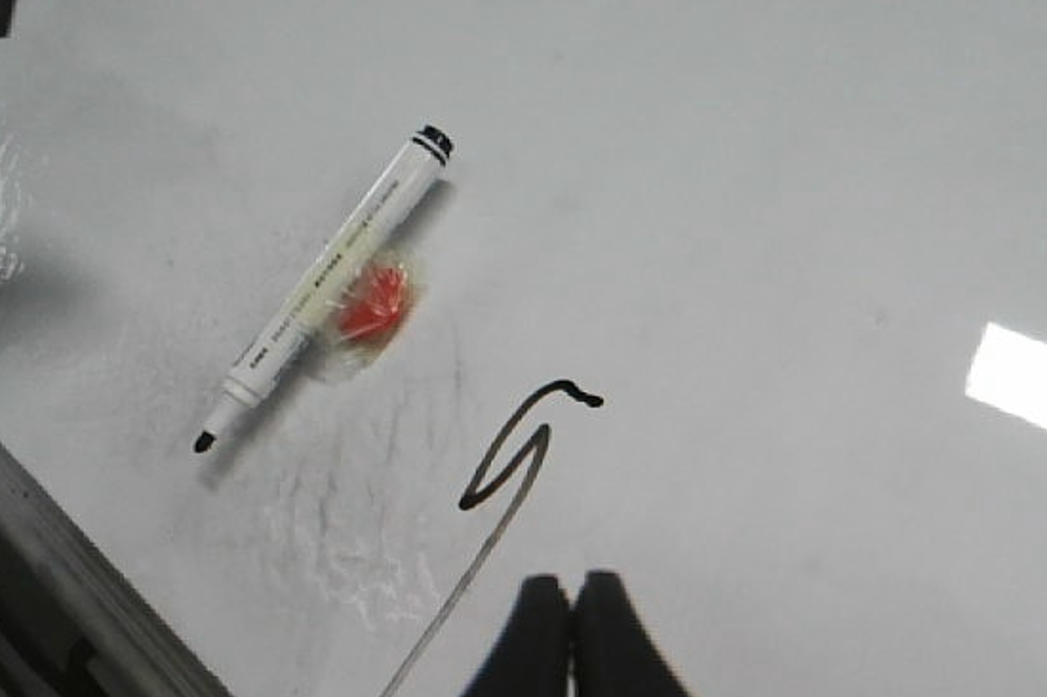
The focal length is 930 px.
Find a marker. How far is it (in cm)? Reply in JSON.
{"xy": [419, 162], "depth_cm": 34.8}
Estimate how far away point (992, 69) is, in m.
0.30
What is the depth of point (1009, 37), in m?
0.30
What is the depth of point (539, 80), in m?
0.37
